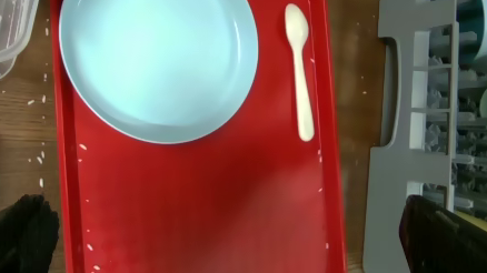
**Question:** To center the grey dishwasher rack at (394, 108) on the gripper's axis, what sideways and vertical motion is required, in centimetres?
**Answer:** Move 22 cm to the right and 16 cm down.

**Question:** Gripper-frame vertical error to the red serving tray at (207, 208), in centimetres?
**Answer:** For the arm to point straight at the red serving tray at (207, 208), its up/down shift in the tool frame is 19 cm down.

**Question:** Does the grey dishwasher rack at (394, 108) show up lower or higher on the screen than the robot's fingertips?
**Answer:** In the frame, the grey dishwasher rack at (394, 108) appears higher than the robot's fingertips.

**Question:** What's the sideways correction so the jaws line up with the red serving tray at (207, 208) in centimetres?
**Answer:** Should be 2 cm to the left.

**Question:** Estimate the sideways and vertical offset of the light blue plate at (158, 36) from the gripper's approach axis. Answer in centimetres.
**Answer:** To center the light blue plate at (158, 36) on the tool axis, the gripper moves 6 cm to the left and 3 cm down.

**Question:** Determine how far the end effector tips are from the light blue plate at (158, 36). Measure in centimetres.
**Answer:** It measures 26 cm.

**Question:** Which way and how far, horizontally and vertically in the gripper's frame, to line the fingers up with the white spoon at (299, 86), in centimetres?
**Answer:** To line the gripper up with the white spoon at (299, 86) in its own frame, it should move 8 cm to the right and 11 cm down.

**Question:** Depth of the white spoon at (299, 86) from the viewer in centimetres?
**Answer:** 41 cm, roughly.

